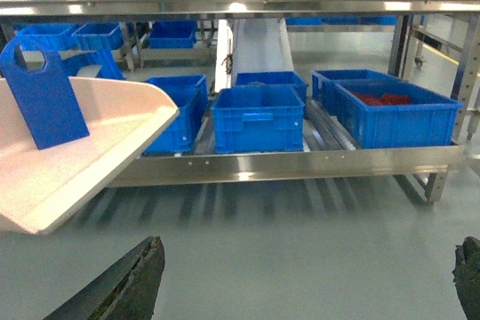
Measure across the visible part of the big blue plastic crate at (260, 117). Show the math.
Physical span ≈ 30.7 cm
Edges: (214, 119), (302, 117)
Apparent span = √((302 - 214)² + (119 - 117)²) = 88 px
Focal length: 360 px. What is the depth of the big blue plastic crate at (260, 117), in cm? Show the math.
Distance from the camera = focal length × physical span / apparent span = 360 × 30.7 / 88 = 125.6 cm
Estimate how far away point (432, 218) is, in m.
1.50
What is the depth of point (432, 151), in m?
1.28
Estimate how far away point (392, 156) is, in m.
1.27
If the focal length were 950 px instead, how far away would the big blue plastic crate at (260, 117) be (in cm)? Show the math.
Distance from the camera = focal length × physical span / apparent span = 950 × 30.7 / 88 = 331.4 cm
